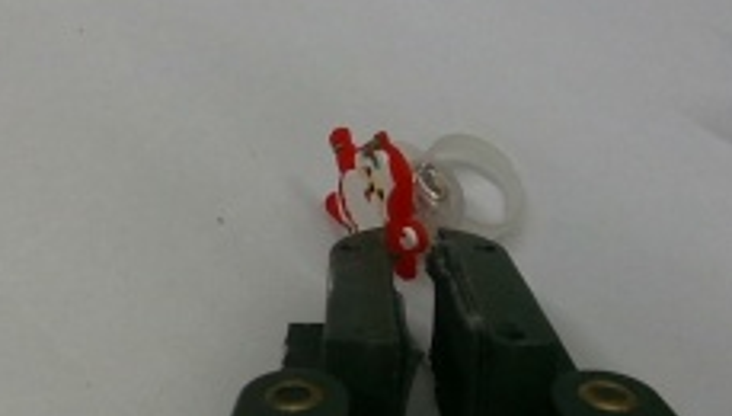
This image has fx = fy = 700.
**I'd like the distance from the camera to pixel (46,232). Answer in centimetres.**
Around 12.3 centimetres.

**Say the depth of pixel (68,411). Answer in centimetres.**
Roughly 10.8 centimetres.

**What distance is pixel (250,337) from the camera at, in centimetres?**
Roughly 11.5 centimetres.

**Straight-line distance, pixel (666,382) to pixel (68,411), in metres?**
Just about 0.097 metres.

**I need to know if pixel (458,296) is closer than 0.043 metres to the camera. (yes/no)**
no

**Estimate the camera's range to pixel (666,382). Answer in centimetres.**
I'd say 11.3 centimetres.

